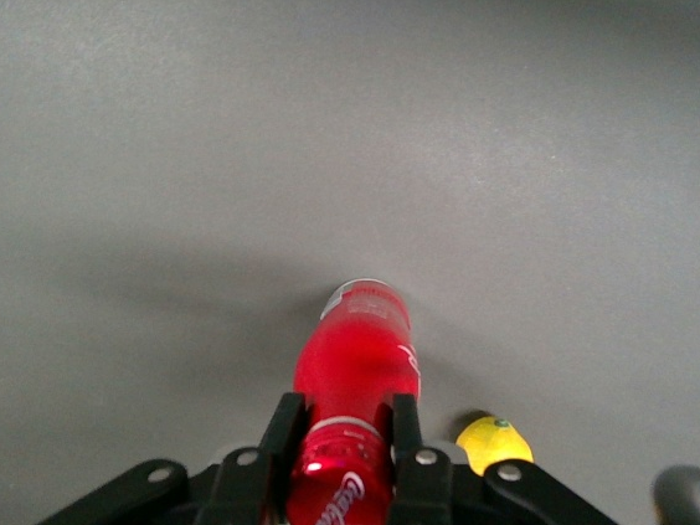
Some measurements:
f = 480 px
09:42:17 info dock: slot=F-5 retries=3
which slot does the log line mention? F-5
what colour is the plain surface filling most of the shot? grey
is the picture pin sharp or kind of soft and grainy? kind of soft and grainy
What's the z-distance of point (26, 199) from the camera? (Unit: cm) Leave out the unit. 29
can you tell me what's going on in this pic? a black gripper has its fingers around a red bottle over a plain grey surface, with a small yellow object nearby on the right.
